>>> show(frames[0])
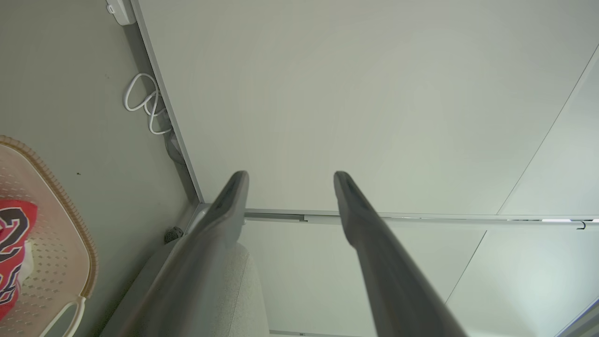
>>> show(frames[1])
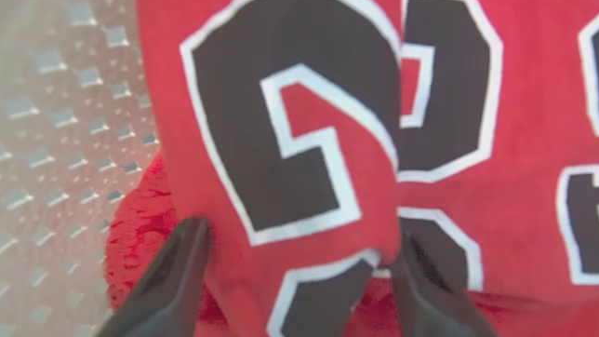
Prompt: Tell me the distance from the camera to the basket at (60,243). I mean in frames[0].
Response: 36cm

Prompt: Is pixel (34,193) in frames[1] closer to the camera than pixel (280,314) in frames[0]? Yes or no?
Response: Yes

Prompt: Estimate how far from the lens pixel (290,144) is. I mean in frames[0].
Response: 77cm

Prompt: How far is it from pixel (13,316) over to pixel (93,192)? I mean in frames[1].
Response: 5cm

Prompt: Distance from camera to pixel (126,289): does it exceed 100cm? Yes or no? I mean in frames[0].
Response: No

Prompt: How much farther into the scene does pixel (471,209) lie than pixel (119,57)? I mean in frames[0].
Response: 27cm

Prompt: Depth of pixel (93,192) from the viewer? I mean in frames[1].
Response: 17cm

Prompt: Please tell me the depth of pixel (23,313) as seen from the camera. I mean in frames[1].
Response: 13cm

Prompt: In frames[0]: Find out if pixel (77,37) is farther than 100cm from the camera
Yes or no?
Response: No

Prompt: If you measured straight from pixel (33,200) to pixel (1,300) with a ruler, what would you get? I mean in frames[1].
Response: 3cm

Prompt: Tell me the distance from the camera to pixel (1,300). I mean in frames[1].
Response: 13cm

